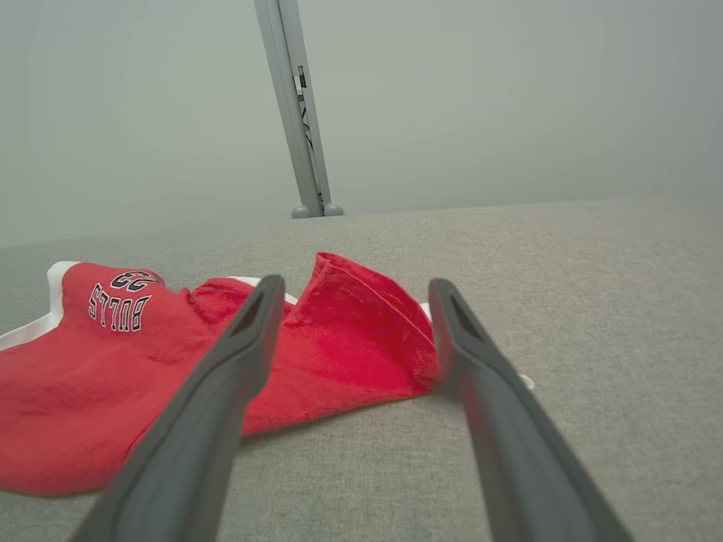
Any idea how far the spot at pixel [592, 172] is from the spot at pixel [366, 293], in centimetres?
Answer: about 61.6 centimetres
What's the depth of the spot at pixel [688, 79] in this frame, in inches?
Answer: about 21.2 inches
